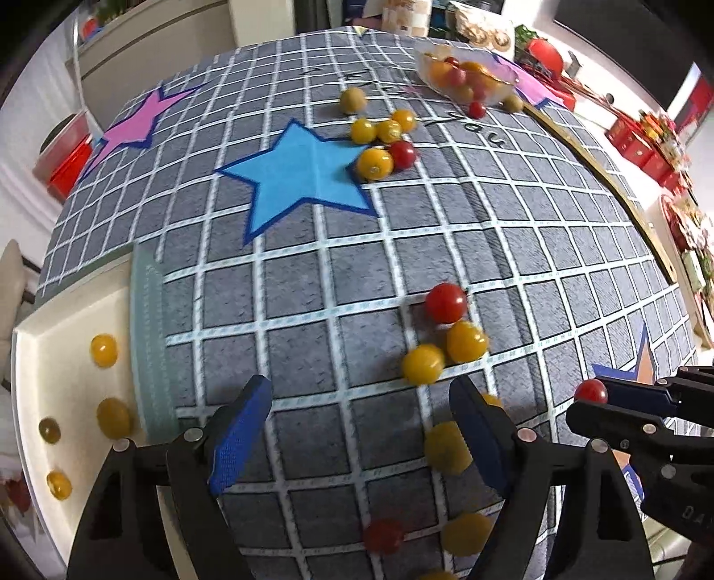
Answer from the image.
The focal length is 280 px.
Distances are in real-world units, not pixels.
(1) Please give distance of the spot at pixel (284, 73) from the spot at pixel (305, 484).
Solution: 16.5 inches
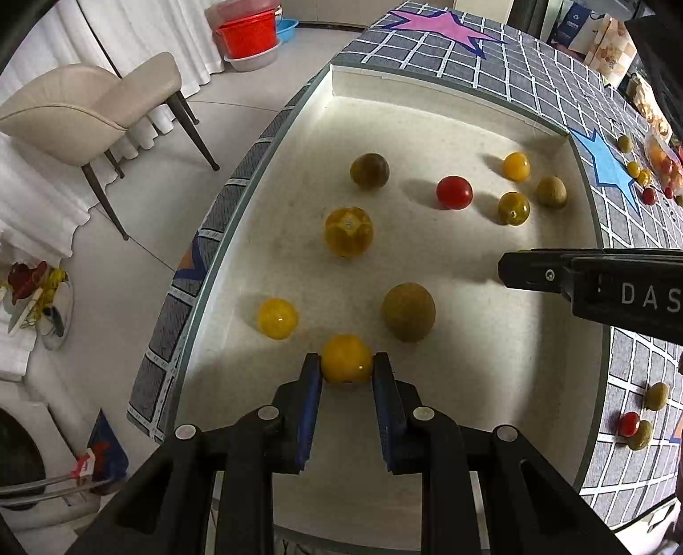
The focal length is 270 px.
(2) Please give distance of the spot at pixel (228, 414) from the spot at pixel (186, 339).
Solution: 1.9 inches
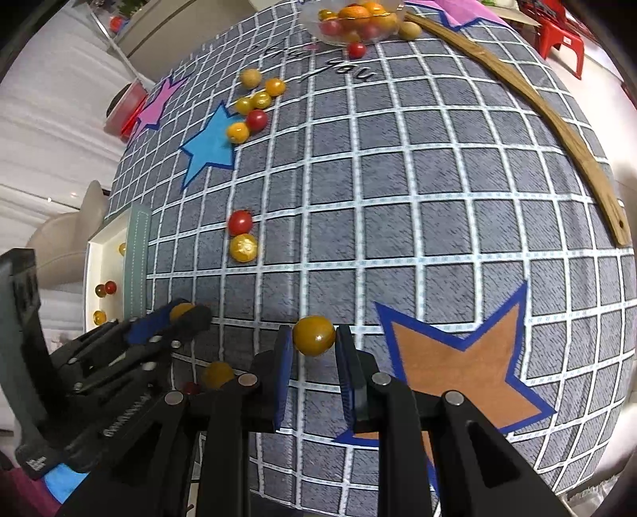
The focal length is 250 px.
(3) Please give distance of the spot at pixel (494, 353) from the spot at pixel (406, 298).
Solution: 2.8 inches
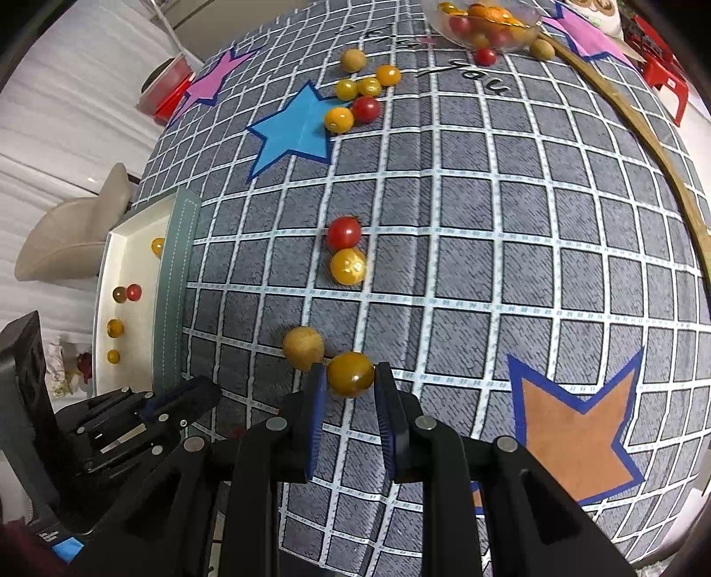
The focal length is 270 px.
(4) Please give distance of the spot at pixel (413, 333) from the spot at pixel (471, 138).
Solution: 5.6 inches
